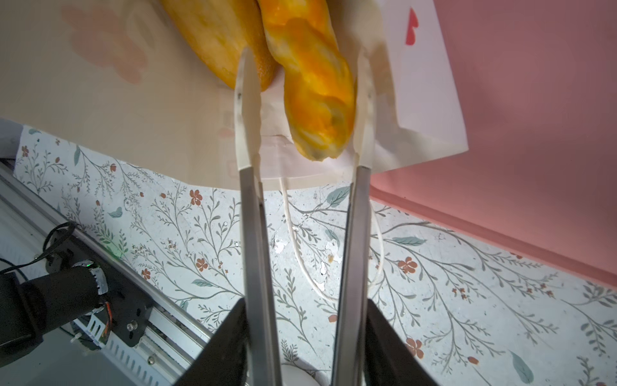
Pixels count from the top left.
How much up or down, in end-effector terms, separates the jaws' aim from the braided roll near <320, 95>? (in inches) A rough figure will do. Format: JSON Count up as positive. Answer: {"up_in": 3}
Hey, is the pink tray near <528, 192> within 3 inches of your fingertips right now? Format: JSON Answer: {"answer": false}
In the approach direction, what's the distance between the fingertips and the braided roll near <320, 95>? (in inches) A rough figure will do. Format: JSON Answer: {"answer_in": 3}
